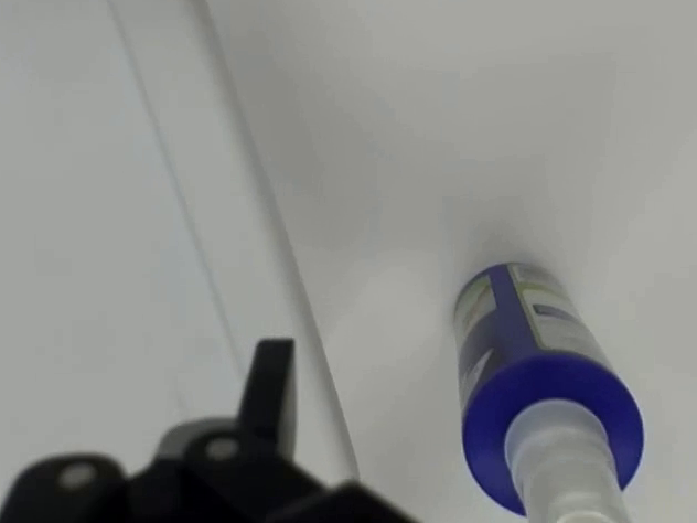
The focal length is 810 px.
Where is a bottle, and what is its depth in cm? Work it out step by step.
Location: (553, 423)
Edges: (462, 412), (633, 399)
Size in the image = sqrt((633 - 462)^2 + (412 - 399)^2) = 171 px
Actual size ≈ 4.8 cm
Depth = focal length * actual size / size in the image = 810 * 4.8 / 171 = 22.7 cm
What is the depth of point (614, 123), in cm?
34.2
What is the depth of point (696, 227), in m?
0.350
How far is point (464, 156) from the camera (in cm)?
35.0
